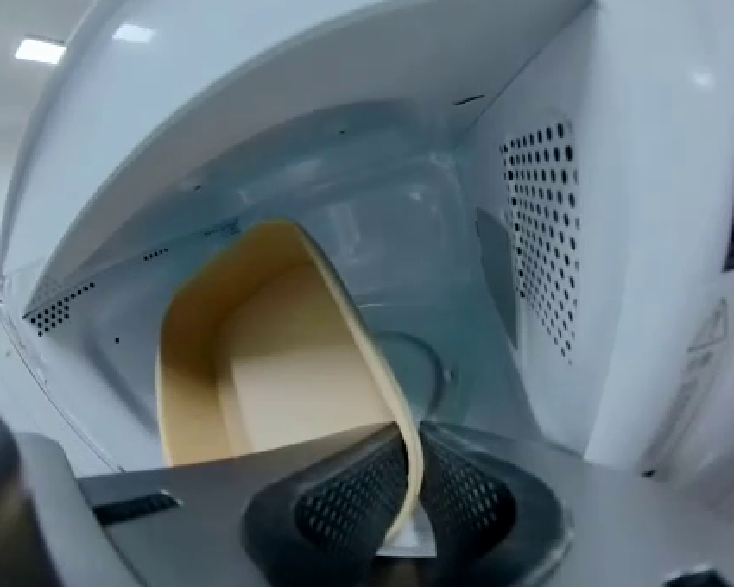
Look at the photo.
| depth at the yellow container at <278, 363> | 16.2 cm |
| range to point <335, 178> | 27.2 cm |
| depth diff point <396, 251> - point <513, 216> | 21.2 cm |
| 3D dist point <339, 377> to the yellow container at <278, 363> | 4.6 cm |
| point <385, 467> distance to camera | 8.6 cm |
